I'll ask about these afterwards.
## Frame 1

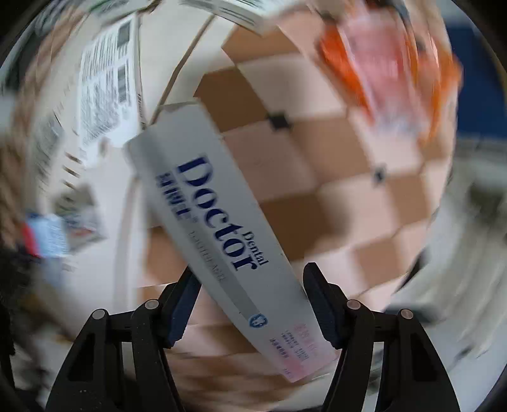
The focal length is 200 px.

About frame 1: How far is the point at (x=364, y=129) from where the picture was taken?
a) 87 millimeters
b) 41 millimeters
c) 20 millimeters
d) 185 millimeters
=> a
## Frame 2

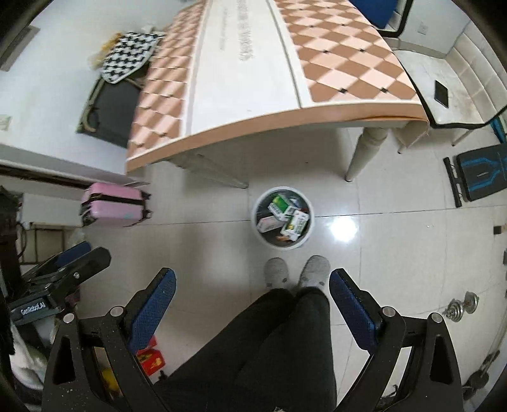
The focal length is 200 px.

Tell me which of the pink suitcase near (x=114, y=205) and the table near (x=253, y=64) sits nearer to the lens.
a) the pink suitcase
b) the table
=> b
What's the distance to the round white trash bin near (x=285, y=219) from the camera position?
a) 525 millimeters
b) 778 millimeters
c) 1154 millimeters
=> b
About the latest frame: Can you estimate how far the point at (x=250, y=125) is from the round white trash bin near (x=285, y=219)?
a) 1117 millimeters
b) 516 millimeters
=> b
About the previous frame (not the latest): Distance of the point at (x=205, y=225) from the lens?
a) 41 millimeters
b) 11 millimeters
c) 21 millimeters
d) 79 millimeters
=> d
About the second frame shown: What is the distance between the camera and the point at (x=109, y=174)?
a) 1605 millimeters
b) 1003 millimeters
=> b
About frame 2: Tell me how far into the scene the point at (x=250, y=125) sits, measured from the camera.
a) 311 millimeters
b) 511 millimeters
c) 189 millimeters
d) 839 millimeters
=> a
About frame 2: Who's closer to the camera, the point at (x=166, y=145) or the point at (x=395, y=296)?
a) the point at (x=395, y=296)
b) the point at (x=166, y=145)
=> b
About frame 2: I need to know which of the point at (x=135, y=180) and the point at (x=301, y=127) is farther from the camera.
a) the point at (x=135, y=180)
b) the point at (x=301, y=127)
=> a
